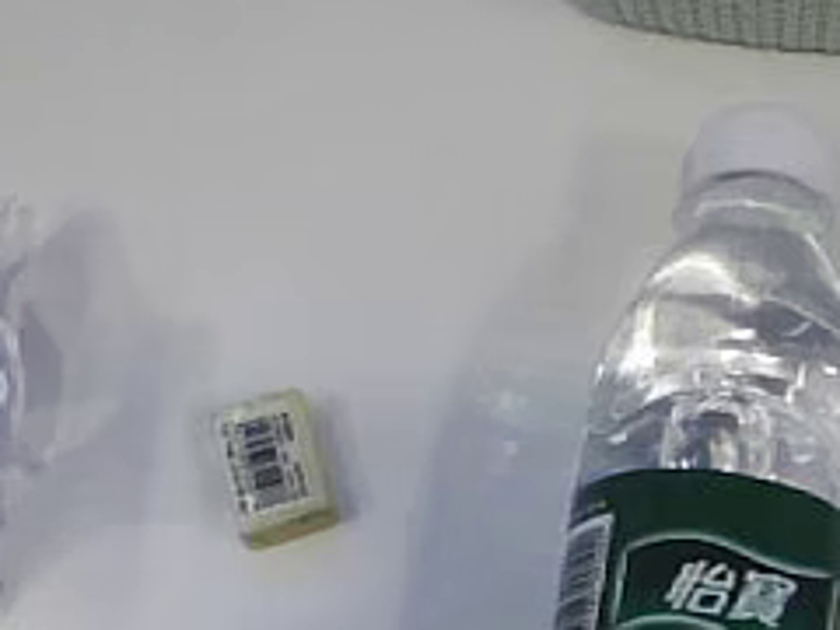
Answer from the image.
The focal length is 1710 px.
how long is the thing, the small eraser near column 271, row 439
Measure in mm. Estimated 34 millimeters.
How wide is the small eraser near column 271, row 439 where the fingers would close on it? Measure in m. It's about 0.021 meters across.
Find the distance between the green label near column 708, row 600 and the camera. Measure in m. That's 0.315 meters.
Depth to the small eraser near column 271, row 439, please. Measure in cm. About 38.8 centimeters from the camera.
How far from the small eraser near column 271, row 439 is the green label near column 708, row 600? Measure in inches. It's about 4.8 inches.
